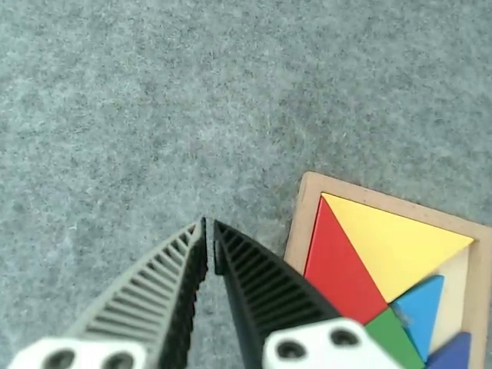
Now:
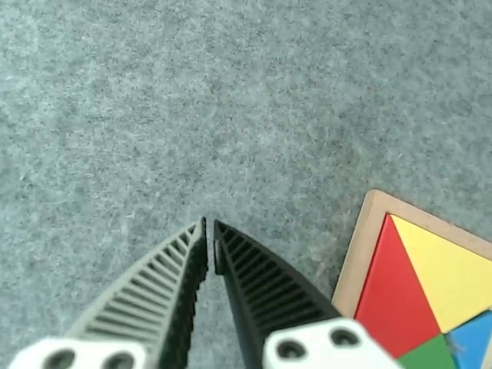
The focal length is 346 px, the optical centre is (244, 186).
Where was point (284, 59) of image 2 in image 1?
[218, 53]
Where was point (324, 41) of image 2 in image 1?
[257, 31]
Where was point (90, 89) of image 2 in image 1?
[20, 105]
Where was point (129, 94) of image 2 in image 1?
[62, 105]
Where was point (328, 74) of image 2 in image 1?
[264, 62]
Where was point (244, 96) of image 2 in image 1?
[180, 94]
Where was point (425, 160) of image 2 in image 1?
[370, 137]
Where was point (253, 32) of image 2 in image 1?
[183, 29]
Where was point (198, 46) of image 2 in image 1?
[128, 49]
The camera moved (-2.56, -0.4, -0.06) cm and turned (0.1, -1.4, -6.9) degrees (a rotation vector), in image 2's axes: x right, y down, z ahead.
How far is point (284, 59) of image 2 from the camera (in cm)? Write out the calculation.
Match in image 1: (218, 53)
Lens distortion: small
With the camera's turn undone = (218, 53) rotated by (-0.1, 1.4, 6.9) degrees = (243, 52)
Shift in x = 243 - 284 = -41 px
Pixels from centre = 243 - 244 = -1 px
Depth = (focal length × move right - pixels from centre × move ahead) / shift = (346 × (-2.56) - (-1) × (-0.06)) / (-41) = (-885.76 - 0.06) / (-41) = -885.82 / (-41) = 21.6 cm
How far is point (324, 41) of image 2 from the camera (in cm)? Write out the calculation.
Match in image 1: (257, 31)
Lens distortion: small
With the camera's turn undone = (257, 31) rotated by (-0.1, 1.4, 6.9) degrees = (284, 35)
Shift in x = 284 - 324 = -40 px
Pixels from centre = 284 - 244 = 40 px
Depth = (focal length × move right - pixels from centre × move ahead) / shift = (346 × (-2.56) - 40 × (-0.06)) / (-40) = (-885.76 - (-2.4)) / (-40) = -883.36 / (-40) = 22.1 cm
